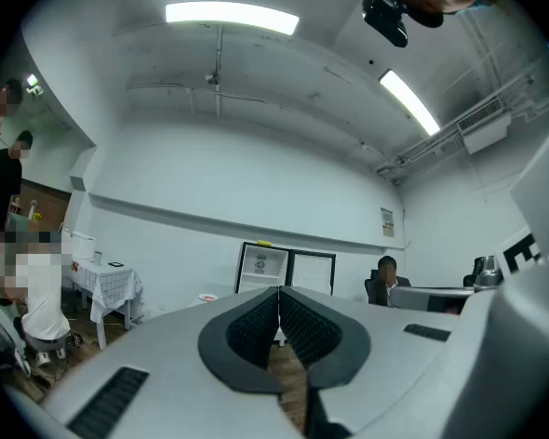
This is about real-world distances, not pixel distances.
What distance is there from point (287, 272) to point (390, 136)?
2936 mm

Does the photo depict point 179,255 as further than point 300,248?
No

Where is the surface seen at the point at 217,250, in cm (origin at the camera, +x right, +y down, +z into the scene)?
(-65.9, 35.9, 154.1)

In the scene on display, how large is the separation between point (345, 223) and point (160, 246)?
248.4cm

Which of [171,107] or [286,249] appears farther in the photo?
[171,107]

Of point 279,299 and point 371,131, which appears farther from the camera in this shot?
point 371,131

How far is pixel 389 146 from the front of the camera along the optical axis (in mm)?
2129

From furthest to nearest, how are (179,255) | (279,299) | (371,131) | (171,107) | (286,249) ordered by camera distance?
(371,131) → (171,107) → (179,255) → (286,249) → (279,299)

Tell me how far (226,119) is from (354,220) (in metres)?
2.54

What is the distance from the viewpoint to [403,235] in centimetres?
246.1

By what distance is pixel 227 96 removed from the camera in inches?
56.35

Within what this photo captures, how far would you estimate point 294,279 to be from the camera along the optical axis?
109.1cm

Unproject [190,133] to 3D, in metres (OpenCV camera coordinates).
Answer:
(-1.172, -1.196, 1.616)

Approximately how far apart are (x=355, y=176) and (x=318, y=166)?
842 mm

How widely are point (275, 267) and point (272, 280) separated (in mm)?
131

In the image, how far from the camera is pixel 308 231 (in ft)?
5.83

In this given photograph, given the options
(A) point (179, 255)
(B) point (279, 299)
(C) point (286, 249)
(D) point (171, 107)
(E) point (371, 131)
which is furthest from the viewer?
(E) point (371, 131)

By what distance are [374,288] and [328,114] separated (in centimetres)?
248.3

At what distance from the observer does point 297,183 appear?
1.89m

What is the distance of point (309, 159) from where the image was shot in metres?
2.07

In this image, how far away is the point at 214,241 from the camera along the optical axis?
1.56 m

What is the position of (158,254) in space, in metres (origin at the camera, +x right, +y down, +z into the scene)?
(-1.330, 0.399, 1.334)

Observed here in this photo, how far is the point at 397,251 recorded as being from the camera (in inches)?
92.27
